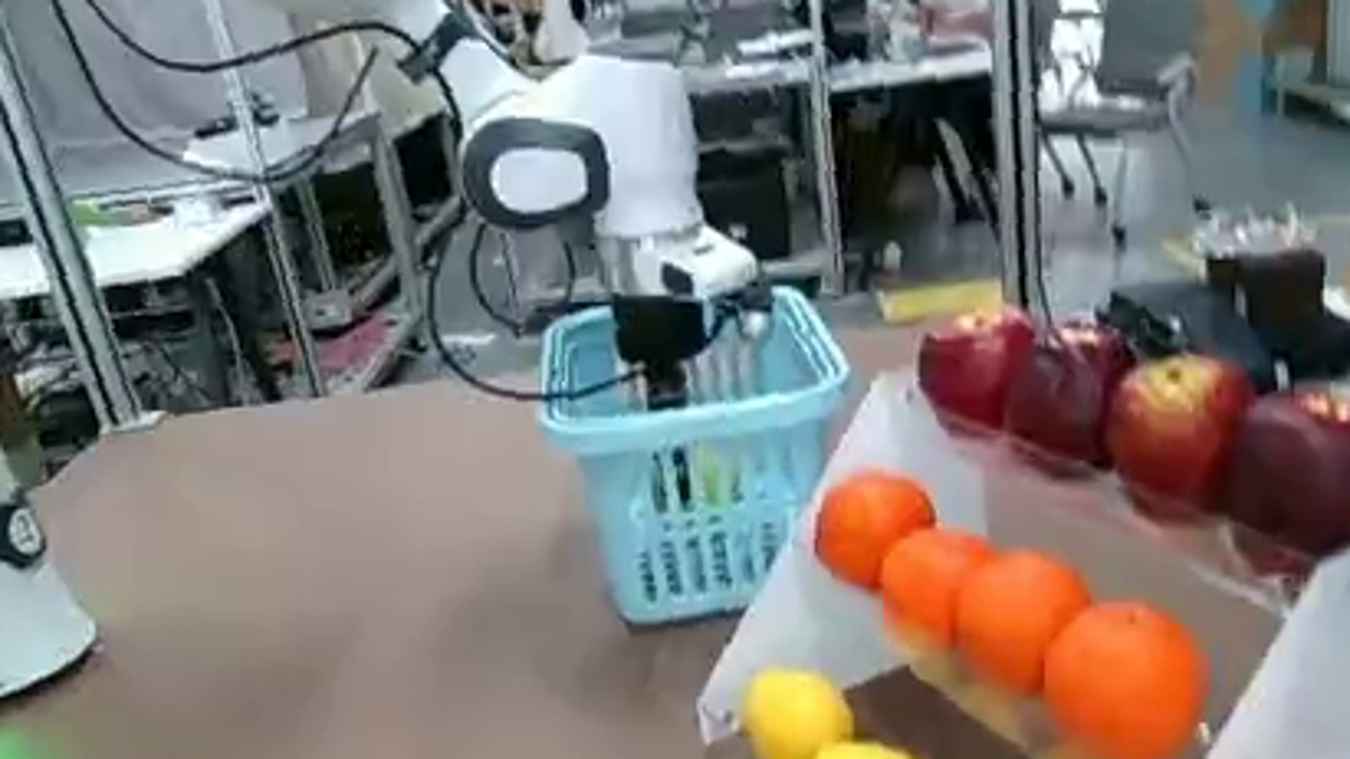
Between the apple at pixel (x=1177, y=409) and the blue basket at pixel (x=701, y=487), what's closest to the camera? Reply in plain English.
The nearer one is the apple.
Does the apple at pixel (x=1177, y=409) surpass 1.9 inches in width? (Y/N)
Y.
